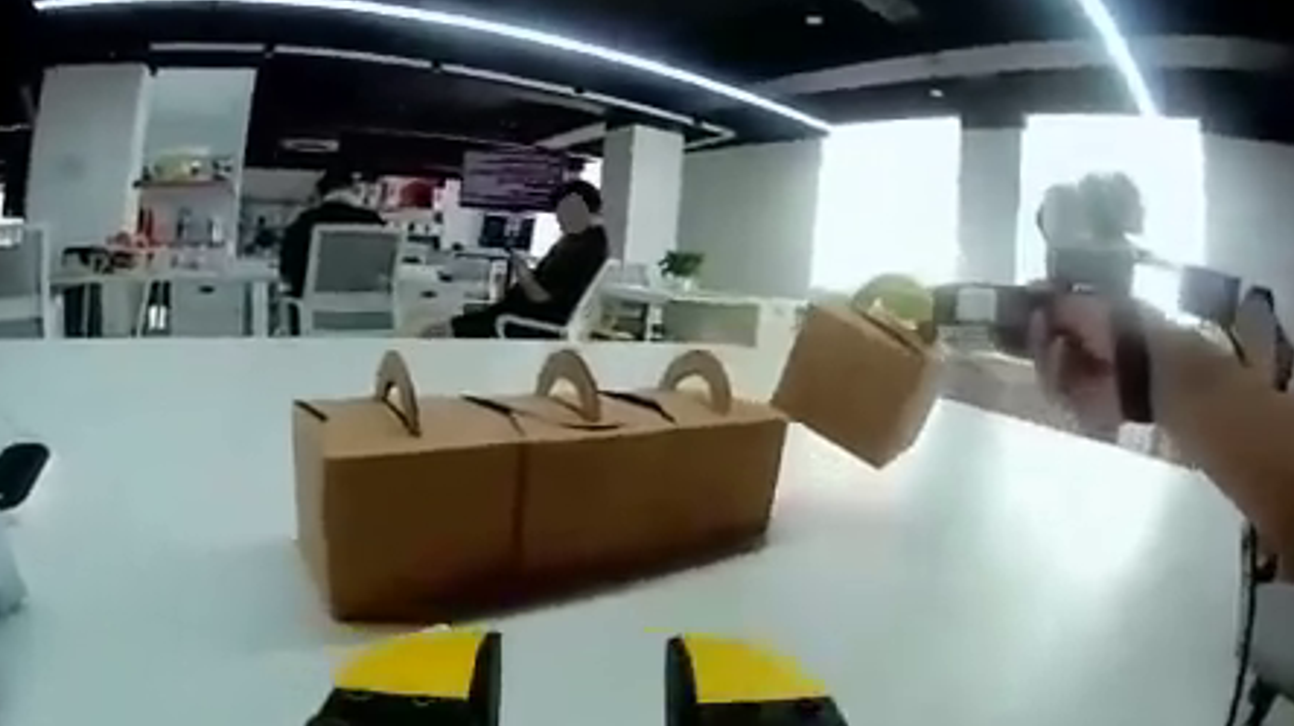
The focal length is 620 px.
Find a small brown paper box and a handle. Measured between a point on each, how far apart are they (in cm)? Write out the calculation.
Small brown paper box: at (590, 517), depth ~ 31.8 cm
Handle: at (389, 380), depth ~ 31.0 cm
Offset in the image plane ~ 12.7 cm
Depth offset = 31.8 - 31.0 = 0.8 cm
Straight-line distance = sqrt(offset in the image plane**2 + depth offset**2) = sqrt(12.7**2 + 0.8**2) = 12.7 cm
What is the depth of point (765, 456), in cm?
38.2
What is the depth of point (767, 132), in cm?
527.5
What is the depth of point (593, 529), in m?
0.320
